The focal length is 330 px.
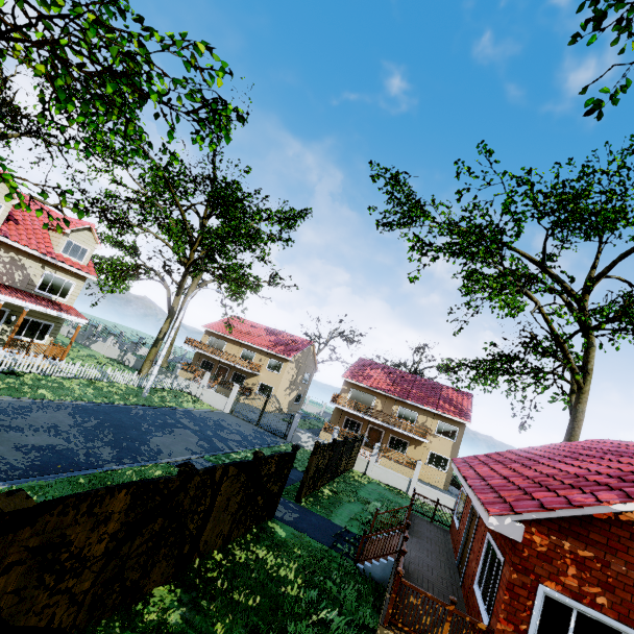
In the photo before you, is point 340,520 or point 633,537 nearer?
point 633,537

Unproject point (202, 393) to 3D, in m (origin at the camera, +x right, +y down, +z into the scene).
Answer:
(-10.31, 7.00, 30.33)

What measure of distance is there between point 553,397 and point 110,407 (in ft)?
77.7

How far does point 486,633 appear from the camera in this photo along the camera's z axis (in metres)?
6.70

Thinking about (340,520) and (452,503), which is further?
(452,503)

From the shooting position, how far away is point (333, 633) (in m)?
7.24

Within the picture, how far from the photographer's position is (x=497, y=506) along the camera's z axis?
22.1 ft

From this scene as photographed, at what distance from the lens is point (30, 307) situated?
62.8 ft

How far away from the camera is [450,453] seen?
31845 mm

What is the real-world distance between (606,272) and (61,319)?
40112 millimetres

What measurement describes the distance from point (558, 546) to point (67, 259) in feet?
89.1

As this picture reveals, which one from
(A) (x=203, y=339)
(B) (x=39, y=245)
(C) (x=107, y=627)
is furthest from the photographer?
(A) (x=203, y=339)

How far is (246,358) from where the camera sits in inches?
1639

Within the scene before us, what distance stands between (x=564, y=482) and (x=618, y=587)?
2130 mm

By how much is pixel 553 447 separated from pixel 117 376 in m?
27.4

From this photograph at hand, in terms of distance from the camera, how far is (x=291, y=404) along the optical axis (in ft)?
145

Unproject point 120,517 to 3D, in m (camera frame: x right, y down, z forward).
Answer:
(-3.16, 3.24, 5.39)

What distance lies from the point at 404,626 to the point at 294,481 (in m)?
10.8

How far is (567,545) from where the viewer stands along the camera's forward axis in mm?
6299

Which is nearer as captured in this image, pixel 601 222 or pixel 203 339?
pixel 601 222

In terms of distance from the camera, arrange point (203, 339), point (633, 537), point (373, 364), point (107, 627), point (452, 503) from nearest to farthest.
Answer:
point (107, 627), point (633, 537), point (452, 503), point (373, 364), point (203, 339)

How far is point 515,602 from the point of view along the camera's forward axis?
6.29m

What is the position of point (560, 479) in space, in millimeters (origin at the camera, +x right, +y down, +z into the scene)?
(6129, 4092, 8214)
